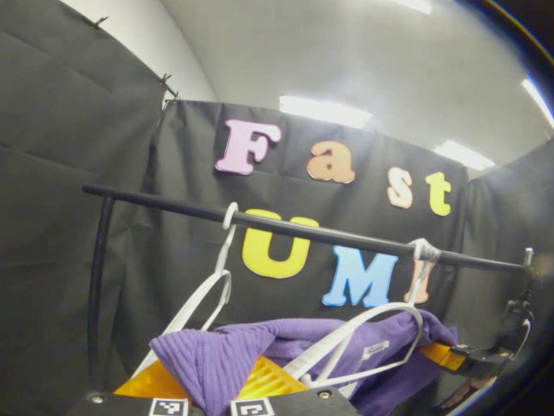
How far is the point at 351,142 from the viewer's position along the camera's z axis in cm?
133.6

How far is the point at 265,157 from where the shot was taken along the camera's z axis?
121.2cm

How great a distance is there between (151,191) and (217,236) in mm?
400

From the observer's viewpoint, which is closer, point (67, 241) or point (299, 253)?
point (67, 241)

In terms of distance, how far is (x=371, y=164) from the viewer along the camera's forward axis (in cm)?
130.8

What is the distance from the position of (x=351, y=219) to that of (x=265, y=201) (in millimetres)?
445

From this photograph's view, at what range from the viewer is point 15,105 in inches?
13.54

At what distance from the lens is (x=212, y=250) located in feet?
3.262

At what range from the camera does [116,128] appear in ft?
2.838

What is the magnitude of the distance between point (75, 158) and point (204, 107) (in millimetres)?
830

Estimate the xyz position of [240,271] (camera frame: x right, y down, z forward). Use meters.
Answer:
(-0.146, 0.311, 1.009)

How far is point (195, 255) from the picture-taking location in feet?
3.180

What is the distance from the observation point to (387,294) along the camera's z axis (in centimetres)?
107.9

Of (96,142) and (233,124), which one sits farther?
(233,124)

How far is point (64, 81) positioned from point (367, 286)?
1.639 metres

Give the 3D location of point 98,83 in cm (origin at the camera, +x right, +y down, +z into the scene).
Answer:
(-70.9, -64.3, 71.0)

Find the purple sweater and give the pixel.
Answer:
(218, 363)

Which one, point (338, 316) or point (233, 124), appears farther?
point (233, 124)
